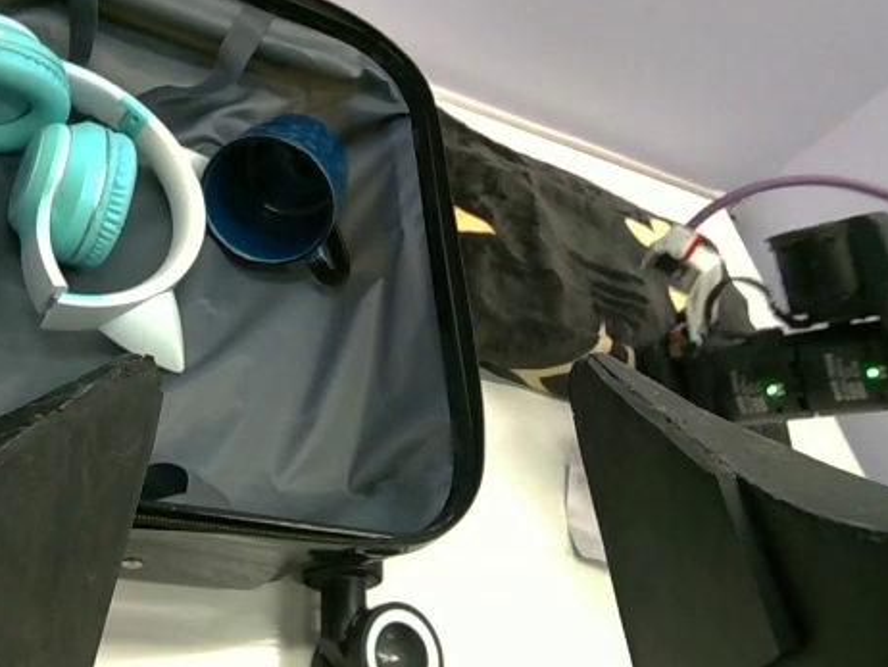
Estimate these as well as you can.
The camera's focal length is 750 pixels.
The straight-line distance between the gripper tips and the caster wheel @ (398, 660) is 30 cm.
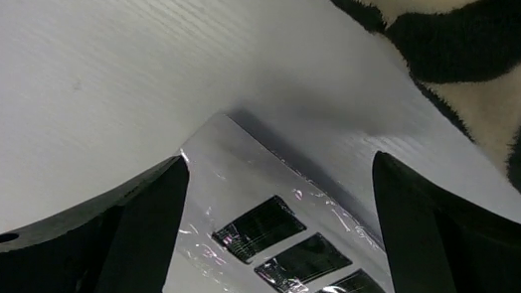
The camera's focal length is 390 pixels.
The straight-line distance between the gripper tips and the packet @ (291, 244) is 7 cm.
